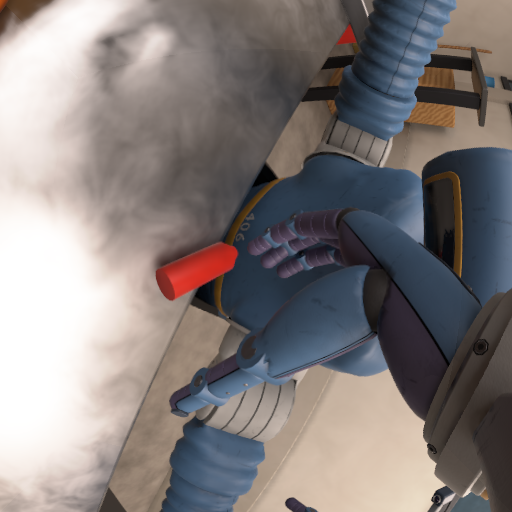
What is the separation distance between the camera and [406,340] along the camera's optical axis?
0.203 feet

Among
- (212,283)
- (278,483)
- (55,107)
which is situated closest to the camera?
(55,107)

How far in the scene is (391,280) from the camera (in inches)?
3.01

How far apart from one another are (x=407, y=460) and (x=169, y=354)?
1.467m

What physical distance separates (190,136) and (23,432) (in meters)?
0.330

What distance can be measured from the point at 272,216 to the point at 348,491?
1.610 meters

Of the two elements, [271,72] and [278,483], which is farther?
[278,483]

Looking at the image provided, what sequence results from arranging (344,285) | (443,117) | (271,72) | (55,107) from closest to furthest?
(344,285)
(55,107)
(271,72)
(443,117)

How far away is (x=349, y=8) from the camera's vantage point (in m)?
0.369

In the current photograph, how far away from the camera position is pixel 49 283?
0.514 ft

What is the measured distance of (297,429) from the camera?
1.308 meters

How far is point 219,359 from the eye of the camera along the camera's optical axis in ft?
1.160

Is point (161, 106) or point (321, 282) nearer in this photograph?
point (321, 282)

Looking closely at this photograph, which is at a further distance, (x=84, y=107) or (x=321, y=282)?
(x=84, y=107)

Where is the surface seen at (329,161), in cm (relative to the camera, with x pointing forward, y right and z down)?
(38.3, 11.5, -14.7)

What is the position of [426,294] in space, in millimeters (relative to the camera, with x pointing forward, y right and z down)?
(64, 49, 11)

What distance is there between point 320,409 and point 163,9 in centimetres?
169.9

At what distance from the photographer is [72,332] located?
178mm

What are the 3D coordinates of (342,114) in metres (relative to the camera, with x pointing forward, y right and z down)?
(0.384, 0.146, -0.238)

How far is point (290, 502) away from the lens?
20.7 centimetres

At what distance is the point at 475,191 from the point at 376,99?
0.253 m

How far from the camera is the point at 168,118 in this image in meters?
0.202

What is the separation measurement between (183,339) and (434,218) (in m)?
1.425
